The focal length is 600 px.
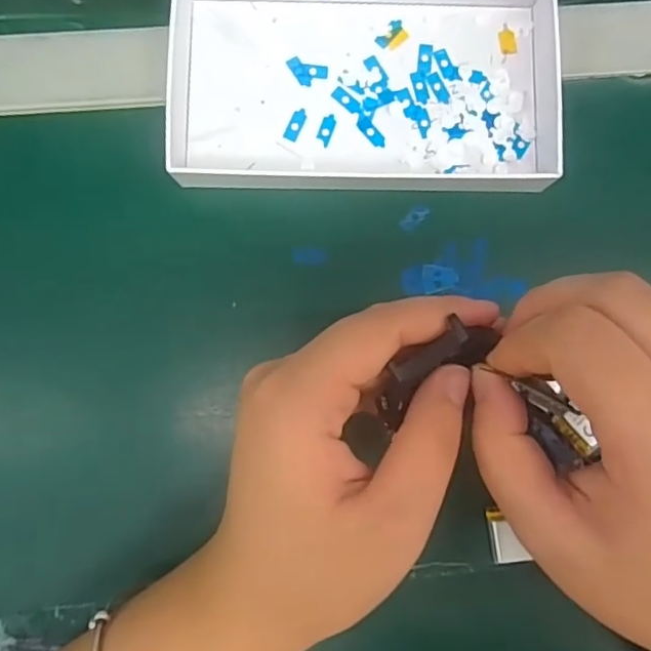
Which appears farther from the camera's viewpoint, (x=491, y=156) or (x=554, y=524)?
(x=491, y=156)

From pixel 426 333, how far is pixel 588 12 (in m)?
0.209

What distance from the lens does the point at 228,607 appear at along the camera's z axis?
0.645 feet

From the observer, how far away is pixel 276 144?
284 millimetres

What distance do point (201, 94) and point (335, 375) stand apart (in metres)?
0.174

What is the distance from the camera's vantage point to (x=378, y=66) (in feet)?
0.935

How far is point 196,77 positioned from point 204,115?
0.76 inches

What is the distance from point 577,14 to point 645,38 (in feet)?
0.130

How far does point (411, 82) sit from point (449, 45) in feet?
0.088

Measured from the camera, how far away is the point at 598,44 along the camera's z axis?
0.288 m

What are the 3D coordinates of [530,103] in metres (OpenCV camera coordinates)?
(0.100, -0.108, 0.282)

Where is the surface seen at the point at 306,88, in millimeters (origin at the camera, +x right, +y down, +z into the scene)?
(-9, -116, 286)

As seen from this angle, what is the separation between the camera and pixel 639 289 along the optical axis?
0.543 ft

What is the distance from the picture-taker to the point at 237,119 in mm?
286

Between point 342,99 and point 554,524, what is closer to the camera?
point 554,524

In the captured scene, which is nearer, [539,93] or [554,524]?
[554,524]

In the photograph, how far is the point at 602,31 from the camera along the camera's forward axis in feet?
0.942

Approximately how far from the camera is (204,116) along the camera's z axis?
0.934 feet

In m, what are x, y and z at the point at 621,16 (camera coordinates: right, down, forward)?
(0.151, -0.157, 0.289)

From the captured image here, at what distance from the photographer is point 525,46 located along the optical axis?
283 mm

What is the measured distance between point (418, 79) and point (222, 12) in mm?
101
